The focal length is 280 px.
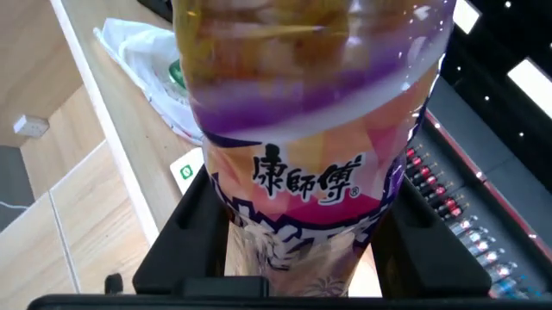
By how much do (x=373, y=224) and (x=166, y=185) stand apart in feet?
1.155

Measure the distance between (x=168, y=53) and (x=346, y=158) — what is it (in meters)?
0.615

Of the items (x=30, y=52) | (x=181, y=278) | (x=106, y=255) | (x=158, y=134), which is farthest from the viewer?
(x=30, y=52)

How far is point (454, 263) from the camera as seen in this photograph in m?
0.069

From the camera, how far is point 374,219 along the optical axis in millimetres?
80

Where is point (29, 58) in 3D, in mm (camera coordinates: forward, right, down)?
(984, -857, -325)

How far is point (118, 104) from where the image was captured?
0.411 metres

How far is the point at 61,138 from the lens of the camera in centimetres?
108.7

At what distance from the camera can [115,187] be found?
35.8cm

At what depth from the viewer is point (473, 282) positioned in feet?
0.211

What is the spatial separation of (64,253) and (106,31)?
1.149ft

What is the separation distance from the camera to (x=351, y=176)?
0.068 m

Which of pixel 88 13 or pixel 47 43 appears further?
pixel 47 43

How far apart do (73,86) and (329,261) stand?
4.501 ft

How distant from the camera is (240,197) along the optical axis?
75 millimetres

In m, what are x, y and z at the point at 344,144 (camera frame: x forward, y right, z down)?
(0.062, 0.015, -0.002)

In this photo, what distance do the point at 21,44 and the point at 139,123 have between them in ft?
2.879

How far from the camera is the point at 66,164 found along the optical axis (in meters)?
1.041

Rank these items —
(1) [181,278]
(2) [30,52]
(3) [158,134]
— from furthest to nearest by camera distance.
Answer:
1. (2) [30,52]
2. (3) [158,134]
3. (1) [181,278]

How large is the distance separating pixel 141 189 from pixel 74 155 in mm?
907

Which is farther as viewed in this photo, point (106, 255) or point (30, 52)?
point (30, 52)

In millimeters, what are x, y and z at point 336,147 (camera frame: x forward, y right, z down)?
(63, 14, -1)

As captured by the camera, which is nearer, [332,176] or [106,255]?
[332,176]
